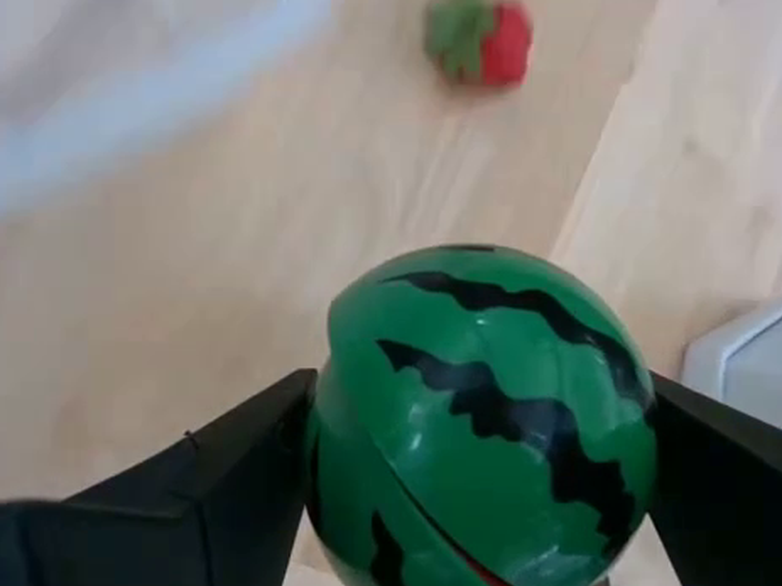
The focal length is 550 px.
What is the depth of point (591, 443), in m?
0.072
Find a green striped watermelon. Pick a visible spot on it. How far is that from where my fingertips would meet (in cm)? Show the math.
Where the fingertips would meet: at (466, 389), depth ≈ 10.9 cm
Green striped watermelon: at (483, 419), depth ≈ 7.0 cm
Forward = object depth - fingertip depth = 7.0 - 10.9 = -3.9 cm
Right of the fingertips ≈ -0.2 cm
Down from the fingertips ≈ -0.3 cm
Total distance = √(forward² + right² + down²) = √((-3.9)² + (-0.2)² + (-0.3)²) = 3.9 cm
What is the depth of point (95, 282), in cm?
16.6
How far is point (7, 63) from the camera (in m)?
0.159
